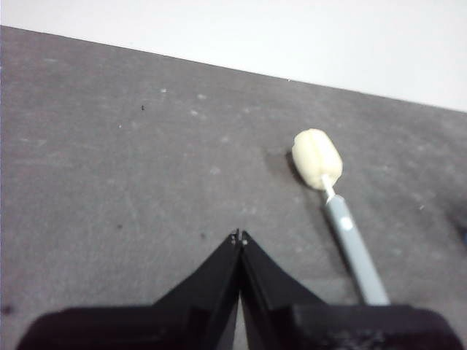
How far to the side of the end effector does the cup brush at (332,204) lie? Measure in inches. Round it. Count right as positive.
Answer:
+4
How much approach distance remains between the fingertips and the cup brush at (332,204)? Measure in inches. Round it.
Answer:
8
